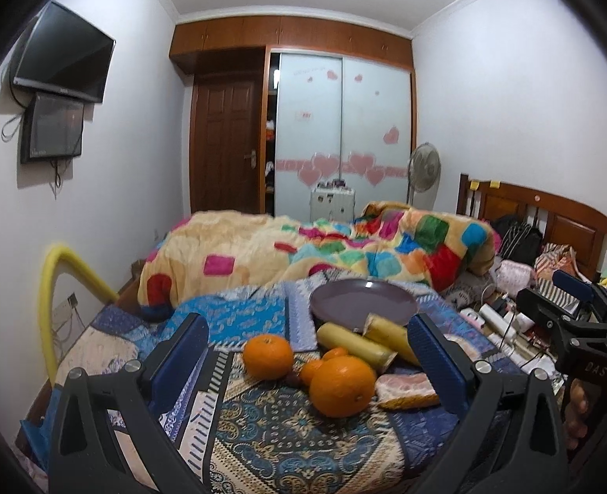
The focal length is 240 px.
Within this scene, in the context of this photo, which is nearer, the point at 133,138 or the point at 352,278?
the point at 352,278

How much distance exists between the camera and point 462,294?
0.70m

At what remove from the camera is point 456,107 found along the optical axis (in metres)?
1.43

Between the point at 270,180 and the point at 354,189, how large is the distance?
807 millimetres

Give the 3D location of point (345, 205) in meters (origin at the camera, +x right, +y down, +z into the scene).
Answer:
(0.335, -0.334, 1.882)

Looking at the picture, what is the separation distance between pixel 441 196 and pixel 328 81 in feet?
4.92

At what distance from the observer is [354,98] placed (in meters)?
1.96

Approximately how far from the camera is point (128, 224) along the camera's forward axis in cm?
143.3

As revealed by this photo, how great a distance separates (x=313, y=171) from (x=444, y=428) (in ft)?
7.16

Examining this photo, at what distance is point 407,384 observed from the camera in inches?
8.49

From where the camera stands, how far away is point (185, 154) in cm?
245.9

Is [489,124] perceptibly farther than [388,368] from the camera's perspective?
Yes

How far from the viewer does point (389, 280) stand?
681 millimetres

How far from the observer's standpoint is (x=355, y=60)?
1818mm

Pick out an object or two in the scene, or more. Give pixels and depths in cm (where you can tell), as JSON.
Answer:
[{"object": "empty purple plate", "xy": [364, 303], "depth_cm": 42.7}, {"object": "patterned blue cloth", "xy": [268, 437], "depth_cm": 17.6}, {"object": "colourful duvet", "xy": [307, 252], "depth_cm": 71.0}, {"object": "yellow foam tube", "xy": [45, 294]}]

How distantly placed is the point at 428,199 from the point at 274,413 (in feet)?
7.44

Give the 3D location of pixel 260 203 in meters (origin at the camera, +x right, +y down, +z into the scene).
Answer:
(-0.394, -0.395, 2.149)

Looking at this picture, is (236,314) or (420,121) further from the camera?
(420,121)
